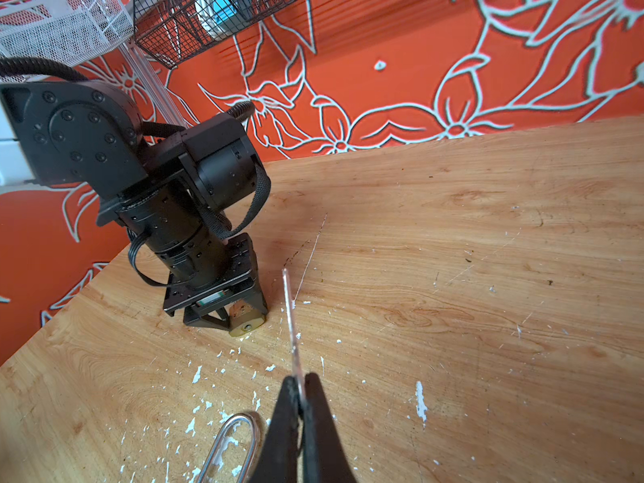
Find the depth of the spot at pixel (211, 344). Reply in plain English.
It's roughly 35.5cm from the lens.

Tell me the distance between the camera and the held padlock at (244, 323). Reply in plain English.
Approximately 33.7cm.

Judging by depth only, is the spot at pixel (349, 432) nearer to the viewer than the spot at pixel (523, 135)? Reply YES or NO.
YES

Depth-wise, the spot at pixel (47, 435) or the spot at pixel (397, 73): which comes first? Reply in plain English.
Looks like the spot at pixel (47, 435).

